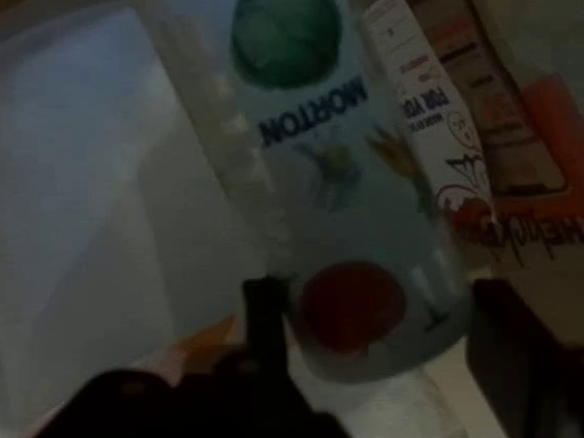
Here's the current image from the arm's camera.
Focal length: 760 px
* **Euclidean the surface at <177, 311>–the surface at <407, 66>:** 15.7 centimetres
* **larger camera distance the surface at <388, 40> or the small white container located at <315, 149>:** the surface at <388, 40>
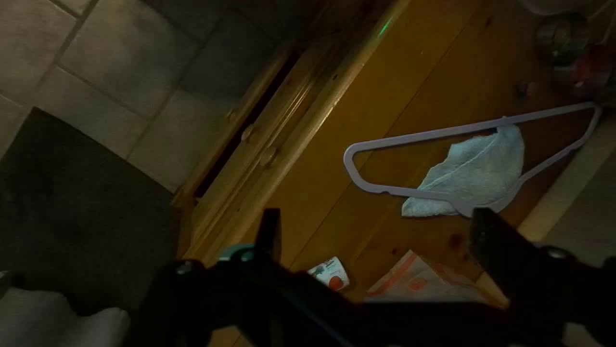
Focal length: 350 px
* **Euclidean the container located at <332, 273>–the pale cloth located at <474, 169>:** 24.1 centimetres
* **larger camera distance the surface at <335, 56> or the container located at <332, 273>:** the surface at <335, 56>
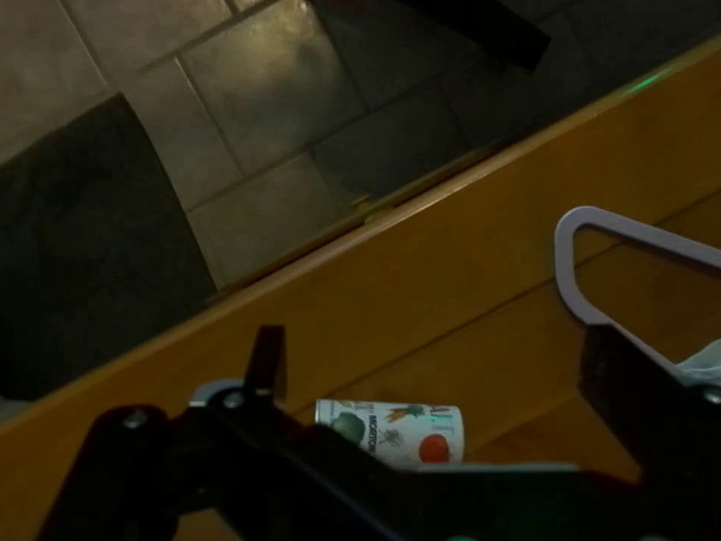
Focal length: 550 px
* **Euclidean the small white Morton container located at <399, 430>–the surface at <360, 442>:** 2.4 centimetres
* **larger camera distance the surface at <414, 44> or the small white Morton container located at <399, 430>:** the surface at <414, 44>
